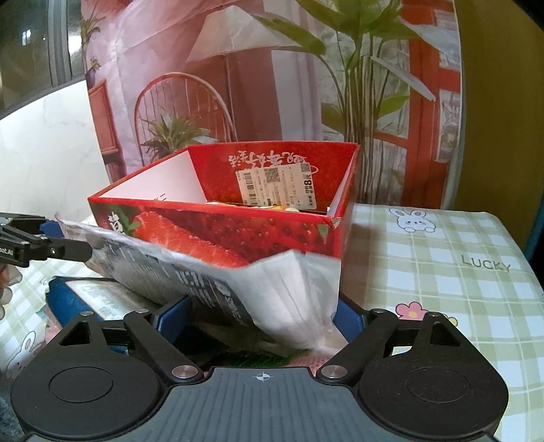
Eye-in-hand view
- Please tell me the depth of the spot at pixel x=61, y=267 as seen from the camera.
- I'd estimate 38.5 centimeters.
- I need to know: is the spot at pixel x=279, y=217 nearer the camera than the spot at pixel x=371, y=196 is?
- yep
- From this vantage point, how far off is the spot at pixel x=339, y=170?
- It's about 35.6 centimeters away.
- Depth reading at the spot at pixel x=227, y=248?
- Somewhere near 20.7 centimeters.
- camera to the spot at pixel x=182, y=210 distance pls
- Depth: 20.5 centimeters.
